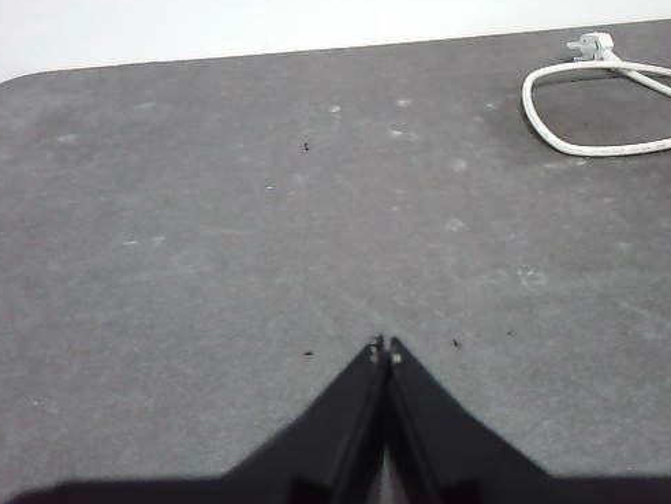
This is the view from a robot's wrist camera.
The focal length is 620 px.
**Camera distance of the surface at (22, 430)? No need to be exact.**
approx. 29 cm

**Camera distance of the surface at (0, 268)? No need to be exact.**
approx. 40 cm

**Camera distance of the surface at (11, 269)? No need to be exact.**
approx. 40 cm

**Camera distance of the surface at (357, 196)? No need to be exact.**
approx. 44 cm

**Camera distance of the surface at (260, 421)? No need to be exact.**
approx. 28 cm

